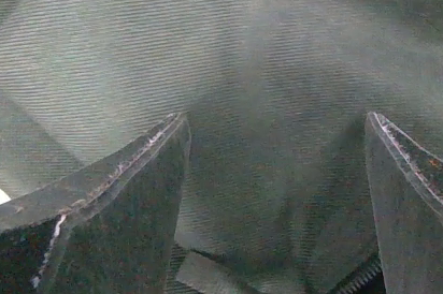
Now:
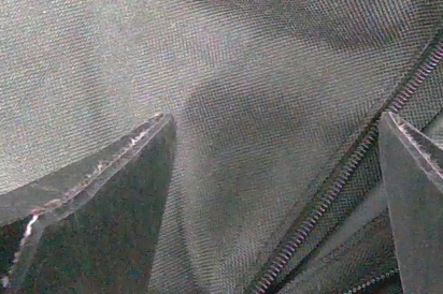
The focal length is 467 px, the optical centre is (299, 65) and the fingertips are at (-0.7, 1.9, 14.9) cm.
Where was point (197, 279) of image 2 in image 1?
[294, 259]
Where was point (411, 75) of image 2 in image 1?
out of view
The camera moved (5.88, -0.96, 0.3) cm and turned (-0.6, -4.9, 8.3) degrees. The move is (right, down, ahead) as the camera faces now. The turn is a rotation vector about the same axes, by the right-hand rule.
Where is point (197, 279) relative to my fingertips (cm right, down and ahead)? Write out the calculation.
Same point in image 1: (294, 259)
Lens distortion: small
Corrected for the turn = (294, 259) rotated by (0.6, 4.9, -8.3) degrees = (362, 250)
Shift in x = 362 - 197 = 165 px
Pixels from centre = 362 - 299 = 63 px
Depth = (focal length * move right - pixels from centre * move ahead) / shift = (467 * 5.88 - 63 * 0.3) / 165 = (2745.96 - 18.9) / 165 = 2727.06 / 165 = 16.5 cm
Right of the camera = (x - centre x) * depth / focal length = (197 - 299) * 16.5 / 467 = -3.6 cm
Down from the camera = (y - centre y) * depth / focal length = (279 - 65) * 16.5 / 467 = 7.6 cm
Offset = (right, down, depth) - fingertips = (-3.6, 7.6, 16.5) - (-0.7, 1.9, 14.9) = (-2.9, 5.7, 1.6) cm
If I closed now, would that point be between the fingertips? no
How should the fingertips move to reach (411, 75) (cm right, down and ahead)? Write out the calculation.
Same point in image 1: out of view, so can't triangulate
Depth ≈ 14.0 cm
Right of the camera = (x - centre x) * depth / focal length = (411 - 299) * 14.0 / 467 = 3.4 cm
Down from the camera = (y - centre y) * depth / focal length = (75 - 65) * 14.0 / 467 = 0.3 cm
Offset = (right, down, depth) - fingertips = (3.4, 0.3, 14.0) - (-0.7, 1.9, 14.9) = (4.1, -1.6, -0.9) cm
If I closed now, would that point be between the fingertips? maybe
